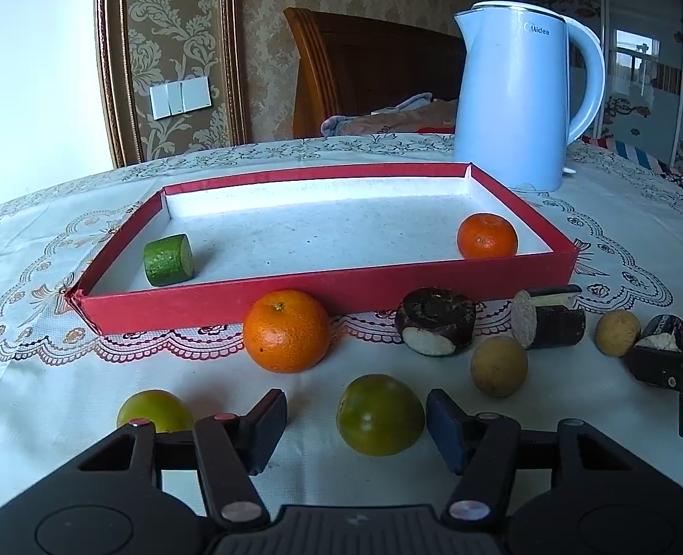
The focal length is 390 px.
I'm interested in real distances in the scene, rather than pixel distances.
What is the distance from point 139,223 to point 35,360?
0.149m

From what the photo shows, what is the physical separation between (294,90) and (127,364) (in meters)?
1.247

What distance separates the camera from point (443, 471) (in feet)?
0.446

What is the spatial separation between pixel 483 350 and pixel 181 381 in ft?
0.494

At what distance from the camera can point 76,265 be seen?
297mm

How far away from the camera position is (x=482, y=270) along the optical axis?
0.692 feet

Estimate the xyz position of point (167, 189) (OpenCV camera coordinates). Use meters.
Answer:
(-0.170, -0.087, 0.347)

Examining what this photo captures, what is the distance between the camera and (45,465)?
0.130 metres

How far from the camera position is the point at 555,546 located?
0.140ft

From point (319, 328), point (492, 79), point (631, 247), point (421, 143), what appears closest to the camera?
point (319, 328)

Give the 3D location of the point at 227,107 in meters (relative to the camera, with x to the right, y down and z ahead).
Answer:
(-0.330, -0.494, 1.011)

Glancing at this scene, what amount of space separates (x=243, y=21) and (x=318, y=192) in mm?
970

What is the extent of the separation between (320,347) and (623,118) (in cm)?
375.5

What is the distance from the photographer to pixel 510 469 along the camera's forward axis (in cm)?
6.9

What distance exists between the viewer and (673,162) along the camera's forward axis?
2334 millimetres

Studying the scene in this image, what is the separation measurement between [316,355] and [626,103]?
377.1cm

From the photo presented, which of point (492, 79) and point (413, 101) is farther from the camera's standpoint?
point (413, 101)

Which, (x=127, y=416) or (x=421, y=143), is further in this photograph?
(x=421, y=143)

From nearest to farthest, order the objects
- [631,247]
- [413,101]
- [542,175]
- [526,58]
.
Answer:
[631,247] < [526,58] < [542,175] < [413,101]

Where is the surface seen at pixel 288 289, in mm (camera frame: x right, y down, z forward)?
(-26, 6, 195)

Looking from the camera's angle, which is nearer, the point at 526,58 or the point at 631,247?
the point at 631,247

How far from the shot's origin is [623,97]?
2484 millimetres

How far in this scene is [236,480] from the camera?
0.067 metres
